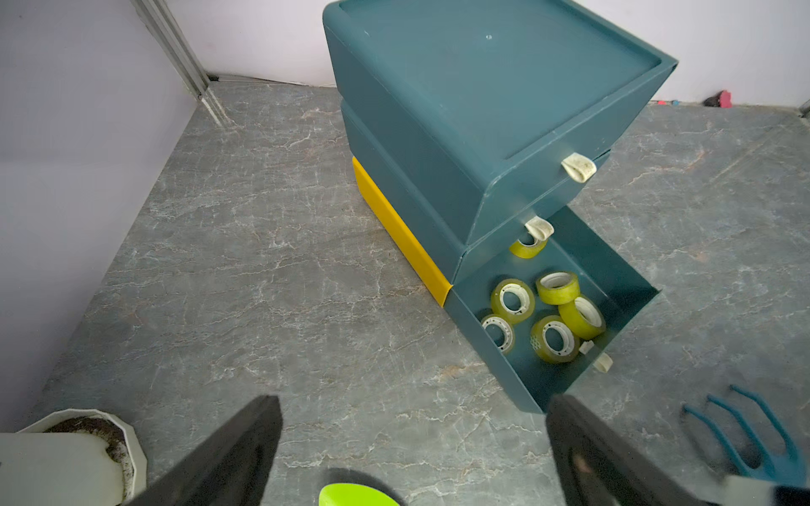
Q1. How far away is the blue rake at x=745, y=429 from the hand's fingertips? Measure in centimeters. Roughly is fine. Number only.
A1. 40

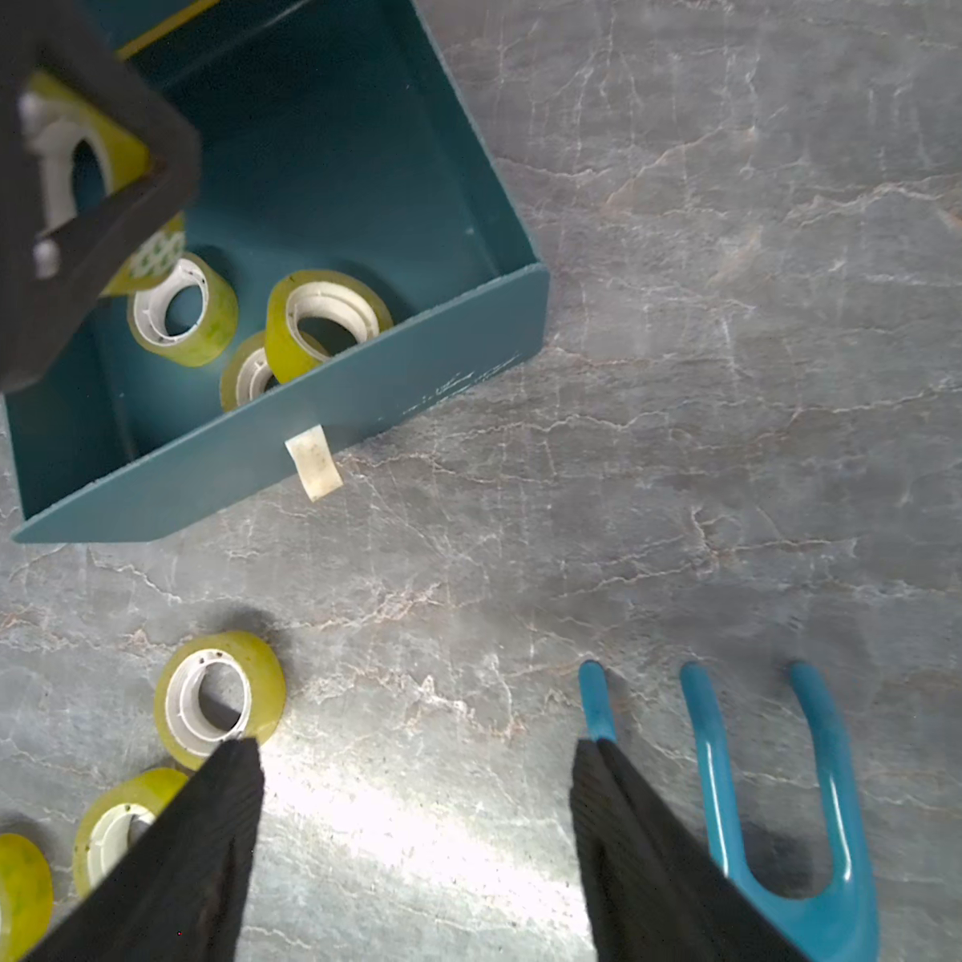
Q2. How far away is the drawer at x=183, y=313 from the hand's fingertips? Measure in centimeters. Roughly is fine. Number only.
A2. 22

